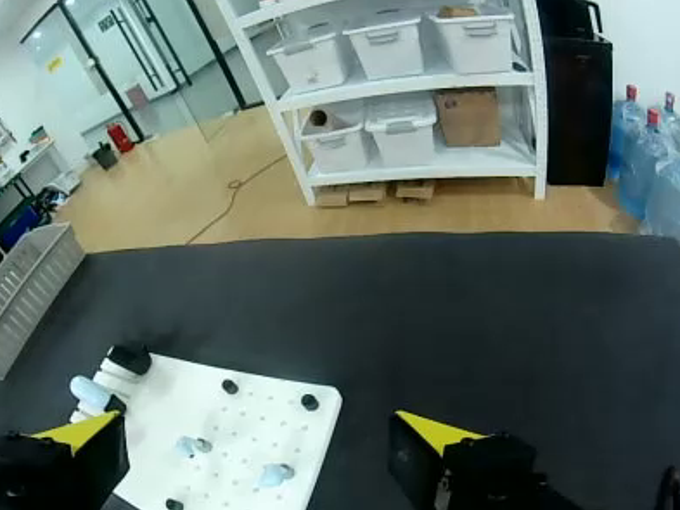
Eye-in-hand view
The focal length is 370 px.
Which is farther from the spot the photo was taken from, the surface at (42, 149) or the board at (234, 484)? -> the surface at (42, 149)
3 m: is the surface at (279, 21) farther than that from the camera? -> no
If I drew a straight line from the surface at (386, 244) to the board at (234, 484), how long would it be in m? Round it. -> 0.3 m
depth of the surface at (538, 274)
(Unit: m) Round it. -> 0.3 m
